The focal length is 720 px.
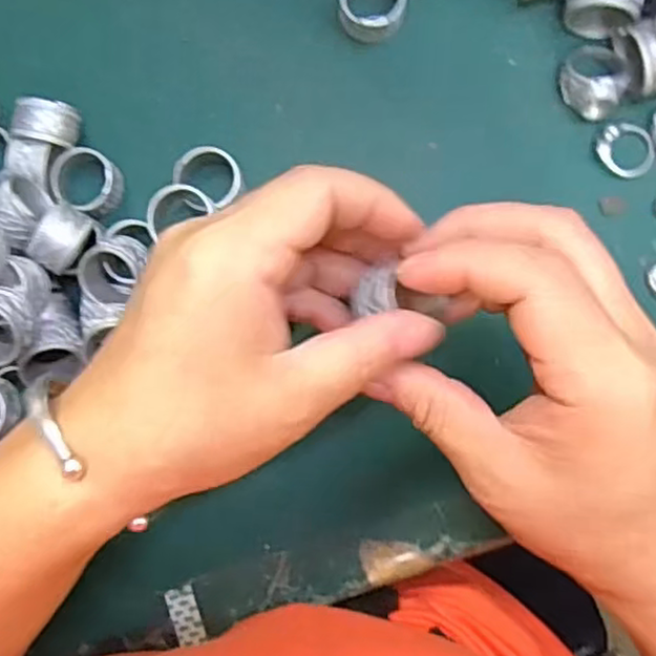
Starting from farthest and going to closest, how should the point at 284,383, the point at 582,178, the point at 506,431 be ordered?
the point at 582,178
the point at 506,431
the point at 284,383

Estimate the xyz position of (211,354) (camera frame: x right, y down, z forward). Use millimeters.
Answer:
(-32, 7, 190)

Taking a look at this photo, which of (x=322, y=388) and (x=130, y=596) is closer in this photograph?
(x=322, y=388)

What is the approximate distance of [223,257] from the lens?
7.49 inches

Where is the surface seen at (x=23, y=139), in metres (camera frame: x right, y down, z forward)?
(-0.129, -0.079, 0.294)

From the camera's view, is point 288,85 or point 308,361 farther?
point 288,85

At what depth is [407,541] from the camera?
308 millimetres

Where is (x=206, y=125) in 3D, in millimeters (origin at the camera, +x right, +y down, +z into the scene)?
(-56, -92, 324)

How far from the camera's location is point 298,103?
12.54 inches

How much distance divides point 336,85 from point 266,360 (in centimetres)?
16.6

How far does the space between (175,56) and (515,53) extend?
0.150m

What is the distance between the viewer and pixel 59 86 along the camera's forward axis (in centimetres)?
32.5

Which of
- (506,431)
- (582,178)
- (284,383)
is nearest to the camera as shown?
(284,383)

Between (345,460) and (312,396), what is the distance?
0.385 feet

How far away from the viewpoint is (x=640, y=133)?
1.014ft

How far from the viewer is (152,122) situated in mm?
324

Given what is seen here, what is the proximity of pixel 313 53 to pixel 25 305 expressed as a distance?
16.5 cm

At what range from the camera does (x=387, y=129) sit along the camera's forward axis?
0.314m

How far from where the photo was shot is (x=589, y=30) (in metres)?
0.309

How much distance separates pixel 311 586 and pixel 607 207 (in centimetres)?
20.4

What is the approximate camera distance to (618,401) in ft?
0.643

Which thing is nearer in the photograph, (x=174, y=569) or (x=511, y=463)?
(x=511, y=463)
